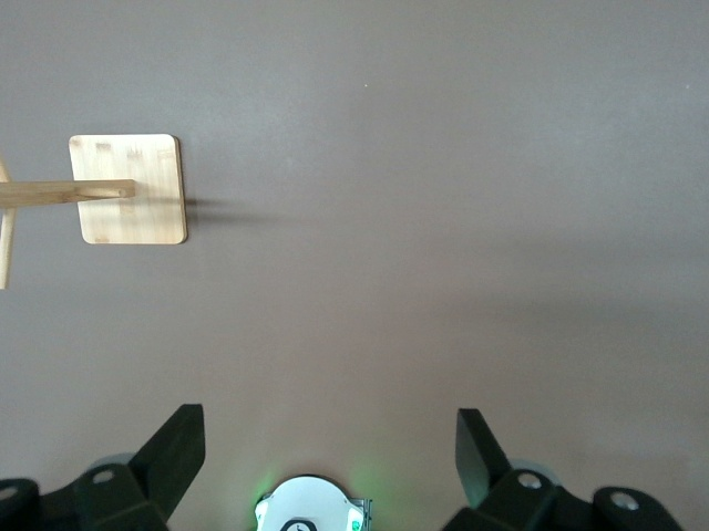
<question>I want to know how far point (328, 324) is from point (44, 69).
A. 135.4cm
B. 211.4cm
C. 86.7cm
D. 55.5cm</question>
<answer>D</answer>
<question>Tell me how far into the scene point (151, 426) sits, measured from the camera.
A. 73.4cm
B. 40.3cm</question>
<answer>A</answer>
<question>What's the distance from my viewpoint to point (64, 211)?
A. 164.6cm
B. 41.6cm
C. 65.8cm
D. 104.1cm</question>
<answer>C</answer>
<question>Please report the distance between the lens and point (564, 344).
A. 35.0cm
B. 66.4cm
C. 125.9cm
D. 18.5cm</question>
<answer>B</answer>
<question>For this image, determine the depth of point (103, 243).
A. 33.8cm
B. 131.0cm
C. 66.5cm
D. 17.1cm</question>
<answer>C</answer>
